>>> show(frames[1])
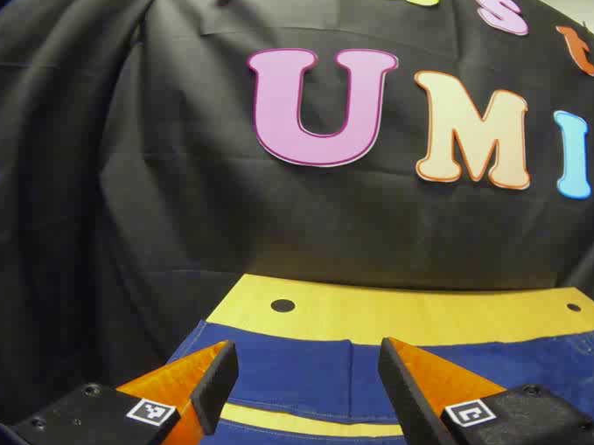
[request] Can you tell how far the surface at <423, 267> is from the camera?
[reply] In camera coordinates, the surface at <423, 267> has a depth of 557mm.
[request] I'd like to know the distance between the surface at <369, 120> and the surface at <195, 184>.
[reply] The surface at <195, 184> lies at a distance from the surface at <369, 120> of about 373mm.
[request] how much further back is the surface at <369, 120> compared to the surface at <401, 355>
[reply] The range offset of the surface at <369, 120> beyond the surface at <401, 355> is 369mm.
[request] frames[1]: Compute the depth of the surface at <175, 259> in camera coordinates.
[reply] Relative to the camera, the surface at <175, 259> sits at a depth of 594mm.
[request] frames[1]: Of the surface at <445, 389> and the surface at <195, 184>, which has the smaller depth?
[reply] Comparing the surface at <445, 389> with the surface at <195, 184>, the nearer to the camera is the surface at <445, 389>.
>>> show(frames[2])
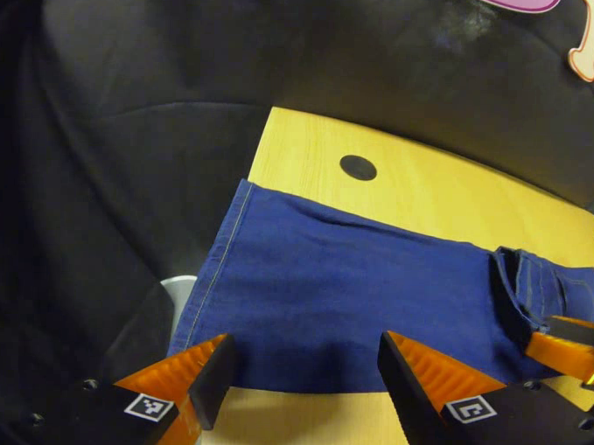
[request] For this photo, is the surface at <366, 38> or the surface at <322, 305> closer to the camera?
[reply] Between the surface at <366, 38> and the surface at <322, 305>, the lens is nearest to the surface at <322, 305>.
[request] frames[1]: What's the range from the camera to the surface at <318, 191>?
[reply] The surface at <318, 191> has a depth from the camera of 533mm.
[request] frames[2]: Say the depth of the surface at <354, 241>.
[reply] Looking through the camera, the surface at <354, 241> is about 325mm away.
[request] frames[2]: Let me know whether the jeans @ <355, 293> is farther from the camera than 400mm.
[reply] no
